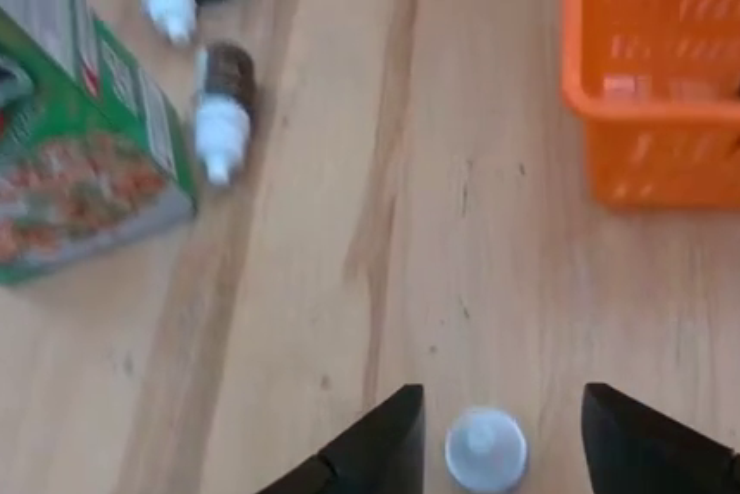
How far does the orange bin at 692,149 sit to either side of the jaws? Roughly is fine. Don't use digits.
Right four centimetres
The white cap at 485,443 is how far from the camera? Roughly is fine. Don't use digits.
Twelve centimetres
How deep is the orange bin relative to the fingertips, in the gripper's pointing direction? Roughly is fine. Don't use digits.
Three centimetres
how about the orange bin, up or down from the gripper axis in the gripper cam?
Up
